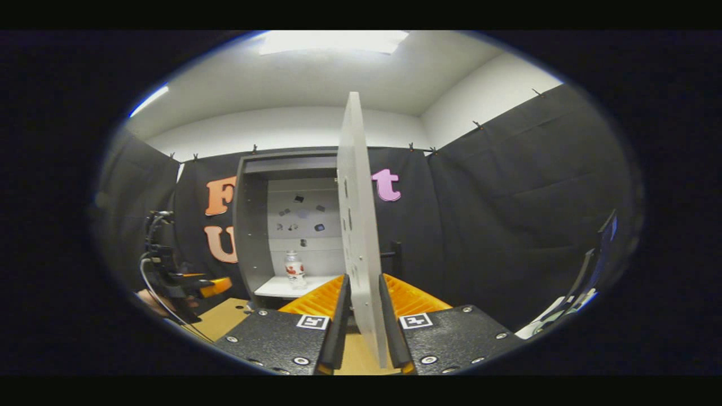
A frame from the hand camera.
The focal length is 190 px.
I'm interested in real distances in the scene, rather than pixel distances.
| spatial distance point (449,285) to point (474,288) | 8.5 inches |
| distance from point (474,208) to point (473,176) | 9.7 inches |
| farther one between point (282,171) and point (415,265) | Point (415,265) |
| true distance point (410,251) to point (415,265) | 4.7 inches |
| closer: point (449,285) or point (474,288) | Point (474,288) |
